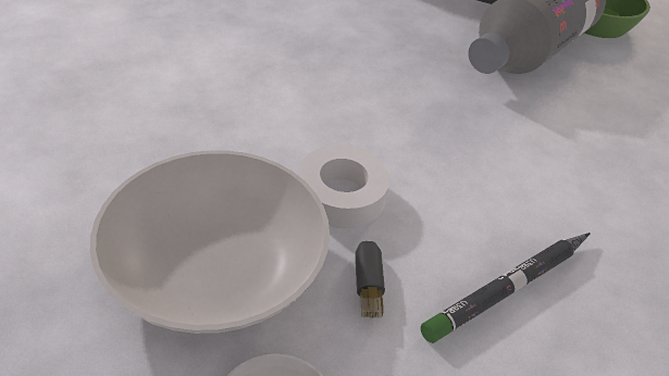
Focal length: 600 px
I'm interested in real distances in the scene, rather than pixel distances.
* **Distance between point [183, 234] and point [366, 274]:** 0.114 m
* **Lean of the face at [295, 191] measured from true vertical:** 26 degrees
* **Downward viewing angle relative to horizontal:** 45 degrees
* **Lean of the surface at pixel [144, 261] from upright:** 61 degrees
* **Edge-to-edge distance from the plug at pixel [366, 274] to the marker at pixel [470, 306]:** 0.022 m
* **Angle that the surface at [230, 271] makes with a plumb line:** 90 degrees
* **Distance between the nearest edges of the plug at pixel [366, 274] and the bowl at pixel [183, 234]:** 0.026 m
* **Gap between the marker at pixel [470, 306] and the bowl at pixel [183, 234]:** 0.064 m
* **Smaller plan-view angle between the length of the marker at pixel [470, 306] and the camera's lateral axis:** 35 degrees
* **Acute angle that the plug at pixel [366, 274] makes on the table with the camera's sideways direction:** 89 degrees
